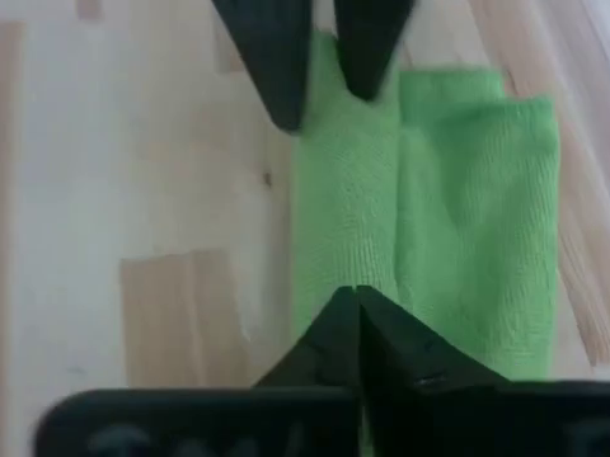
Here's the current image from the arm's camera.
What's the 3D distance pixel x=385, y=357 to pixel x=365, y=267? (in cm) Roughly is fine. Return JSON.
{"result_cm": 7}

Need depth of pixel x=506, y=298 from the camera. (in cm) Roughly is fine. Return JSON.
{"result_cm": 16}

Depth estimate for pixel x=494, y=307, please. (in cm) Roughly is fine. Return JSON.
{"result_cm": 16}

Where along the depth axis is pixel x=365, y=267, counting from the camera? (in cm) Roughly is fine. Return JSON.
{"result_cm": 14}

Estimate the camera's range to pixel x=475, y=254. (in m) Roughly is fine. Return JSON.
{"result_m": 0.17}

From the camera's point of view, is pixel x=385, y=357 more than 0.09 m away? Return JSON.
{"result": false}

